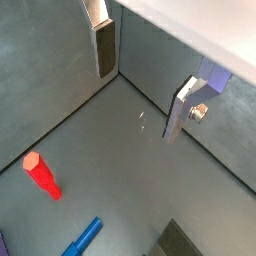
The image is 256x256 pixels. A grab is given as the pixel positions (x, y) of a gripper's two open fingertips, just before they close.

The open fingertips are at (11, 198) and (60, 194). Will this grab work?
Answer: No

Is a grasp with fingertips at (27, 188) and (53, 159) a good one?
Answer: Yes

